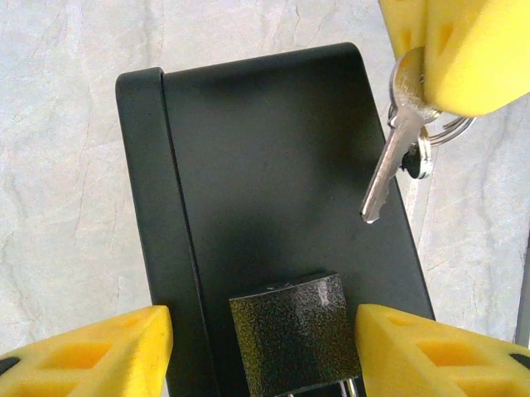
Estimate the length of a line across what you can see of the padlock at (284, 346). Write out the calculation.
Real span ~ 3.0 cm
Endpoints: (242, 356), (352, 332)
Span in pixels = sqrt((352 - 242)**2 + (356 - 332)**2) = 113 px
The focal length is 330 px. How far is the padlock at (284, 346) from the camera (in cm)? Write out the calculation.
Depth = focal length * real span / span in pixels = 330 * 3.0 / 113 = 8.8 cm
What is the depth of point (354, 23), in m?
0.302
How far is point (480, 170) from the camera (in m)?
0.287
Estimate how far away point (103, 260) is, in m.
0.271
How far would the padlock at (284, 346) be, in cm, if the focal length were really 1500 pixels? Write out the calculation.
Depth = focal length * real span / span in pixels = 1500 * 3.0 / 113 = 39.8 cm
